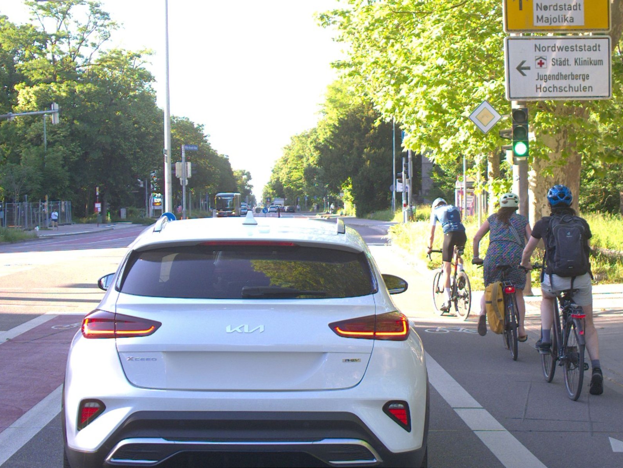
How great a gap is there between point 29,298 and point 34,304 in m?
1.33

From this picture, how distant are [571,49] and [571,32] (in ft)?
0.95

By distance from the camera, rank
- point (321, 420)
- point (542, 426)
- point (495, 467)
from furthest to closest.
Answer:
point (542, 426), point (495, 467), point (321, 420)

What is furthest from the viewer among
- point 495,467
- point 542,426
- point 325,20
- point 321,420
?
point 325,20

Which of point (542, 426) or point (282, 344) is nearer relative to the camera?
point (282, 344)

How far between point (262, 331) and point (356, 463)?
73cm

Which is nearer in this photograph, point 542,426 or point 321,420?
point 321,420

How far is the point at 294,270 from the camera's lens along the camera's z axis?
20.6 ft

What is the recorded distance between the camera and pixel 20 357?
44.6ft

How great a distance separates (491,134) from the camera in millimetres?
23060

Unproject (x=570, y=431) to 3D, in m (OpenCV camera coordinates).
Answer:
(1.85, 1.40, 9.56)

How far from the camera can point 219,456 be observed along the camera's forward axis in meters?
5.99

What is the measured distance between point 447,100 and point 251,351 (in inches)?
716

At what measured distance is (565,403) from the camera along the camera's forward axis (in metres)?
10.9

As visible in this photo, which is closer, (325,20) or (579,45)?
(579,45)

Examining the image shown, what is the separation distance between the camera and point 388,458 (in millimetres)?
6110

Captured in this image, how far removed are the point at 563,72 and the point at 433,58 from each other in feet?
17.7

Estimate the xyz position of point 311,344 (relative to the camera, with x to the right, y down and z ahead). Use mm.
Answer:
(-1, 499, 6101)

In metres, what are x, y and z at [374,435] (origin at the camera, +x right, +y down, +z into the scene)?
(0.29, 0.90, 6.03)

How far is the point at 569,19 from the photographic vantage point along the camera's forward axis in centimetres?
2217

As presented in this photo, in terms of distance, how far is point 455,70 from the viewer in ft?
80.6

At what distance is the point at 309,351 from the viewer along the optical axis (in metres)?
6.04

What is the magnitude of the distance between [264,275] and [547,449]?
3363 millimetres
